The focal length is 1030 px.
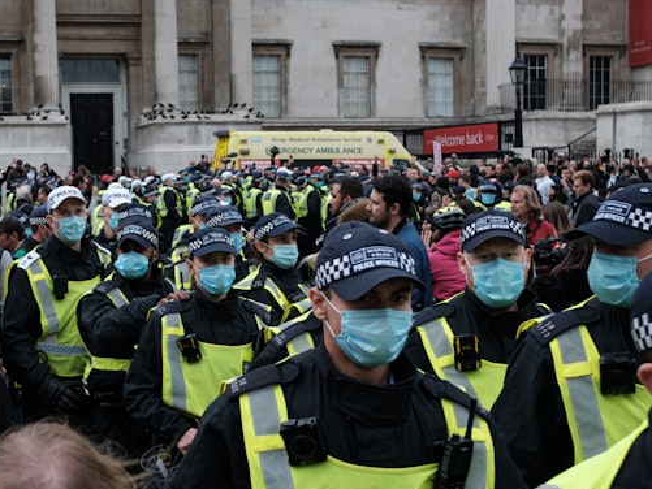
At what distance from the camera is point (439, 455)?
10.6 feet

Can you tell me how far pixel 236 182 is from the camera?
20581 mm

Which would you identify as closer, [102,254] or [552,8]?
[102,254]

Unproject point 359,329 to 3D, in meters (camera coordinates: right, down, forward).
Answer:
(0.11, 0.27, 3.34)

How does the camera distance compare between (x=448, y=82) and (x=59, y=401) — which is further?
(x=448, y=82)

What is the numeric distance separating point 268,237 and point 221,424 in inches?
167

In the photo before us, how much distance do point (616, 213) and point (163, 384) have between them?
7.87ft

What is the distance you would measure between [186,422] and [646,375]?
3.21 m

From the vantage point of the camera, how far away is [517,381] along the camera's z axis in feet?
13.5

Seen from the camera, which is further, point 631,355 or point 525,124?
point 525,124

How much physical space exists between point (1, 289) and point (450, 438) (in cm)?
587

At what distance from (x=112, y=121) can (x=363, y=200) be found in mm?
32125

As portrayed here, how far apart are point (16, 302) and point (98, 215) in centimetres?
627

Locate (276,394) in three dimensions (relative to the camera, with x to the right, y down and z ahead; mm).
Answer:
(-155, 469, 3215)

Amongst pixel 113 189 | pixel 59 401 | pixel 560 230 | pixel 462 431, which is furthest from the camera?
pixel 113 189

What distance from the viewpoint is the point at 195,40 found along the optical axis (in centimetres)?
3811

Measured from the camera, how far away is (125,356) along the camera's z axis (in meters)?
6.42

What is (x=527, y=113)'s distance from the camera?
134ft

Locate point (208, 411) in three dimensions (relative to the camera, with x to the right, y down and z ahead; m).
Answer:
(-0.38, 0.54, 3.31)

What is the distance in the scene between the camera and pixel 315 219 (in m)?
17.6

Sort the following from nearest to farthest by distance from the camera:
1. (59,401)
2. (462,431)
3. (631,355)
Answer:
(462,431)
(631,355)
(59,401)

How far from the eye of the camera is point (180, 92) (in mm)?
38026

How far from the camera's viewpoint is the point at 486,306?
17.0ft
